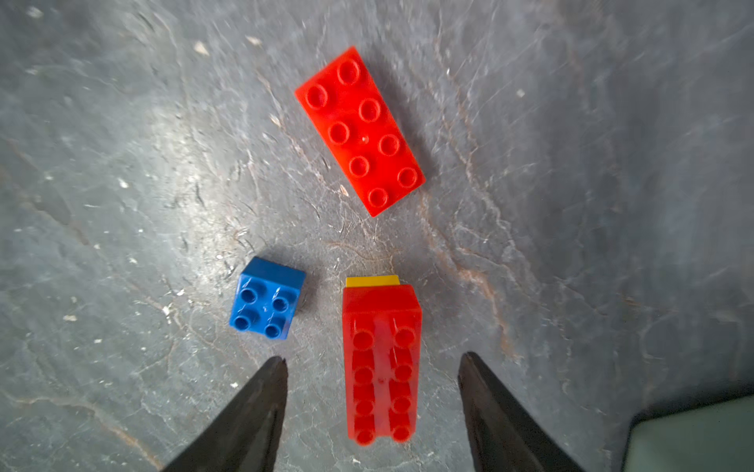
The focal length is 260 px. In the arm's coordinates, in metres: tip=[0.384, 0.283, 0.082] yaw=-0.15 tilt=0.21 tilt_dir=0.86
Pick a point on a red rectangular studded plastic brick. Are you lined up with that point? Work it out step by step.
Red rectangular studded plastic brick: pixel (341, 100)
Spot straight below the gripper: (370, 358)
Error right in the image ≈ -0.009 m
Error up in the image ≈ 0.093 m
Image right, in the arm's axes = (cos(yaw), sin(yaw)) = (cos(-0.15), sin(-0.15)) = (0.989, -0.149)
Image up, in the arm's axes = (-sin(yaw), cos(yaw)) = (0.149, 0.989)
Move = error right · image right + error up · image up = -0.009 · (0.989, -0.149) + 0.093 · (0.149, 0.989) = (0.005, 0.093) m
Target = tip + move = (0.384, 0.283) + (0.005, 0.093) = (0.389, 0.376) m
Distance to move = √(0.005² + 0.093²) = 0.093 m
Lined up (within 0.02 m)? 0.093 ≥ 0.02, so no
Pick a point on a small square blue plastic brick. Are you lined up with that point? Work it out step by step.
Small square blue plastic brick: pixel (268, 292)
Spot straight below the gripper: (370, 358)
Error right in the image ≈ -0.049 m
Error up in the image ≈ 0.006 m
Image right, in the arm's axes = (cos(yaw), sin(yaw)) = (cos(-0.15), sin(-0.15)) = (0.989, -0.149)
Image up, in the arm's axes = (-sin(yaw), cos(yaw)) = (0.149, 0.989)
Move = error right · image right + error up · image up = -0.049 · (0.989, -0.149) + 0.006 · (0.149, 0.989) = (-0.048, 0.013) m
Target = tip + move = (0.384, 0.283) + (-0.048, 0.013) = (0.336, 0.296) m
Distance to move = √((-0.048)² + 0.013²) = 0.050 m
Lined up (within 0.02 m)? 0.050 ≥ 0.02, so no
